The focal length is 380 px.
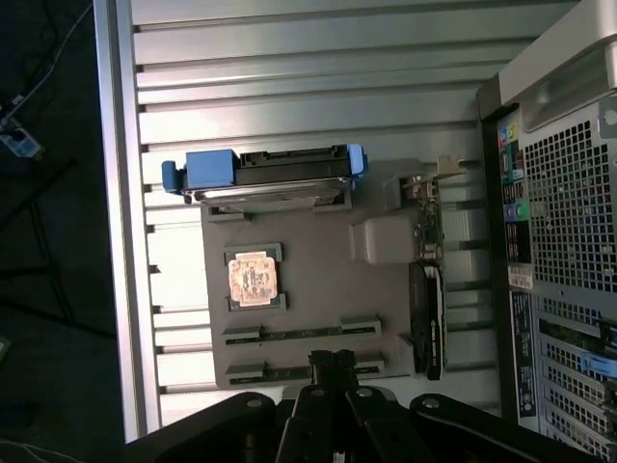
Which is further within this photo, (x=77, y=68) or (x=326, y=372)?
(x=77, y=68)

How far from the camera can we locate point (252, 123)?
0.372 m

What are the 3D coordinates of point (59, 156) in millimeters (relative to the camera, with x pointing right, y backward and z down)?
(-786, -1190, -252)

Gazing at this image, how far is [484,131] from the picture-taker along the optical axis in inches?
13.93

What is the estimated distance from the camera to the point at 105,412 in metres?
1.194

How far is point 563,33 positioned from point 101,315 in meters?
1.297

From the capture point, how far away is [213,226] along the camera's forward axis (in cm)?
36.4

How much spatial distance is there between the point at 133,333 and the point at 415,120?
34.9 cm

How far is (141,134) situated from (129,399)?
0.262m

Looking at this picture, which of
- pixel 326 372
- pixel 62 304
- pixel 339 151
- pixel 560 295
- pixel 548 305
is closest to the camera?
pixel 326 372

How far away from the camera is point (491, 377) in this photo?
368 millimetres

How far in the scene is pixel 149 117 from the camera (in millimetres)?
373

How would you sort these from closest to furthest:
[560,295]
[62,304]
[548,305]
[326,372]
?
1. [326,372]
2. [560,295]
3. [548,305]
4. [62,304]

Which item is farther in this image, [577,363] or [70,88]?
[70,88]

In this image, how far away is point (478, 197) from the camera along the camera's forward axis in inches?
14.64

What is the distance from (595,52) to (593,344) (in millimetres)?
189

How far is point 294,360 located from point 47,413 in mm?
1256

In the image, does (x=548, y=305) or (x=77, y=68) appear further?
(x=77, y=68)

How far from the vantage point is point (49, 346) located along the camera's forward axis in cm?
119.3

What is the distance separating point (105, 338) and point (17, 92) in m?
0.835

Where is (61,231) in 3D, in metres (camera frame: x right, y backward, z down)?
(-0.775, -1.184, -0.014)

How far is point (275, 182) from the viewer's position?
8.58 inches

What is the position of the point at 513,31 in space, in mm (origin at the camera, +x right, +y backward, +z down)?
(204, -371, -203)
